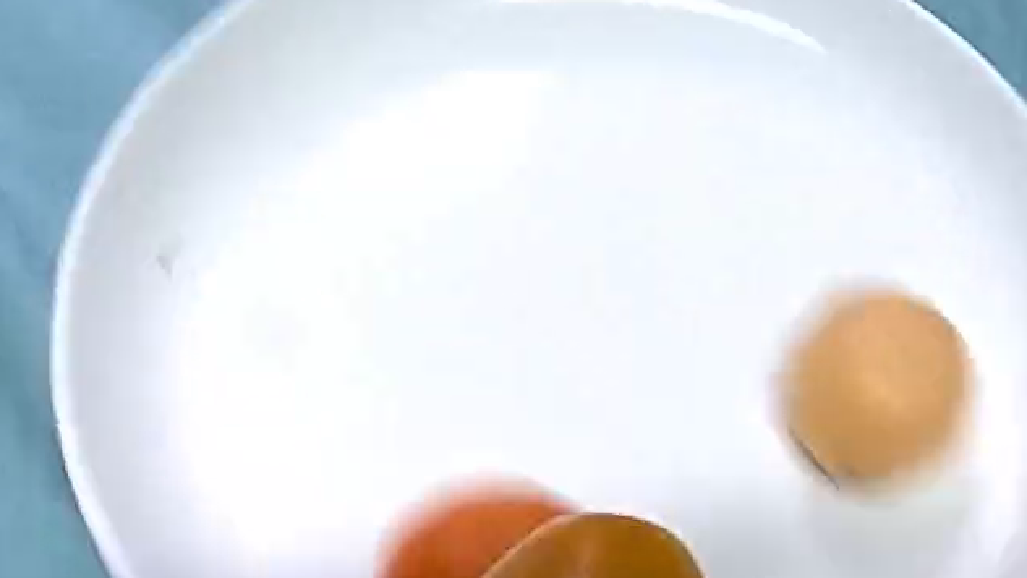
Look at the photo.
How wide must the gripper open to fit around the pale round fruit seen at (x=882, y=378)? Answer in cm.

4.4 centimeters.

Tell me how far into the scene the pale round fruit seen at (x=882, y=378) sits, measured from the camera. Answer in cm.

20.6 centimeters.

